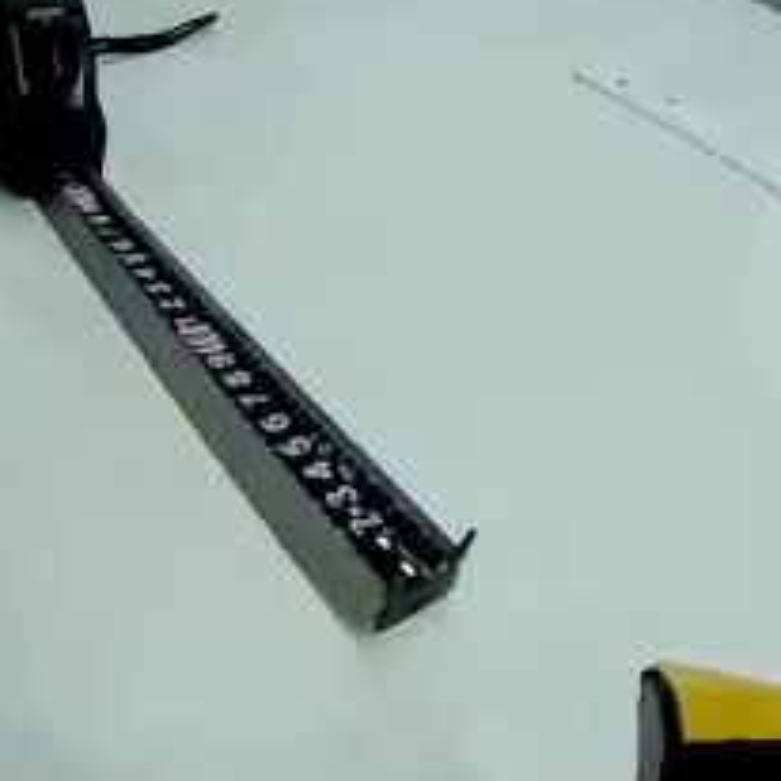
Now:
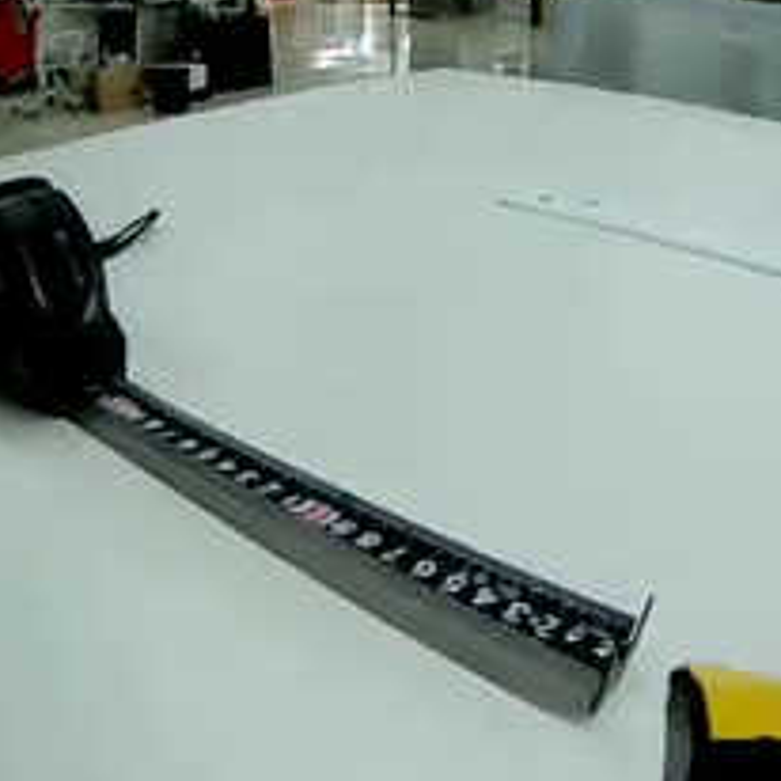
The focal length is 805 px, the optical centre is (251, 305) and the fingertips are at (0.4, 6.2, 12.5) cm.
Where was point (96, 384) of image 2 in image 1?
[68, 172]
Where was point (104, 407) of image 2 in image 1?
[66, 194]
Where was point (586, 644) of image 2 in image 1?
[390, 554]
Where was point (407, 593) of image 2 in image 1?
[252, 445]
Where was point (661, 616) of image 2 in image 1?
[512, 554]
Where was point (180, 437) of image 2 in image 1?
[119, 236]
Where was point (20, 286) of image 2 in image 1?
[6, 67]
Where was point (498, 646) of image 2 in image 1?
[317, 528]
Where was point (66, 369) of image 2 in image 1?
[39, 152]
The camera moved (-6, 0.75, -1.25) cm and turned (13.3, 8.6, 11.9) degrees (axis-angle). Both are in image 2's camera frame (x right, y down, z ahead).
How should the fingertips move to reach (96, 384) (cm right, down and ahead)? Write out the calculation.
Match in image 1: (68, 172)
Lens distortion: small
With the camera's turn undone = (68, 172) rotated by (-13.3, -8.6, -11.9) degrees = (-68, 413)
Disparity in x = -68 − 96 = -164 px
Pixels from centre = -68 − 251 = -319 px
Depth = (focal length × move right − pixels from centre × move ahead) / disparity = (805 × (-6) − (-319) × (-1.25)) / (-164) = (-4830 − 398.75) / (-164) = -5228.75 / (-164) = 31.9 cm
Right of the camera = (x − centre x) × depth / focal length = (96 − 251) × 31.9 / 805 = -6.1 cm
Down from the camera = (y − centre y) × depth / focal length = (384 − 305) × 31.9 / 805 = 3.1 cm
Offset = (right, down, depth) − fingertips = (-6.1, 3.1, 31.9) − (0.4, 6.2, 12.5) = (-6.5, -3.1, 19.4) cm
Between the fingers? no
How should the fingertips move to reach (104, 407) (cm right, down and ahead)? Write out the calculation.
Match in image 1: (66, 194)
Lens distortion: small
With the camera's turn undone = (66, 194) rotated by (-13.3, -8.6, -11.9) degrees = (-67, 436)
Disparity in x = -67 − 104 = -171 px
Pixels from centre = -67 − 251 = -318 px
Depth = (focal length × move right − pixels from centre × move ahead) / disparity = (805 × (-6) − (-318) × (-1.25)) / (-171) = (-4830 − 397.5) / (-171) = -5227.5 / (-171) = 30.6 cm
Right of the camera ≈ -5.7 cm
Down from the camera ≈ 4.0 cm
Offset = (right, down, depth) − fingertips = (-5.7, 4.0, 30.6) − (0.4, 6.2, 12.5) = (-6.1, -2.2, 18.1) cm
Between the fingers? no
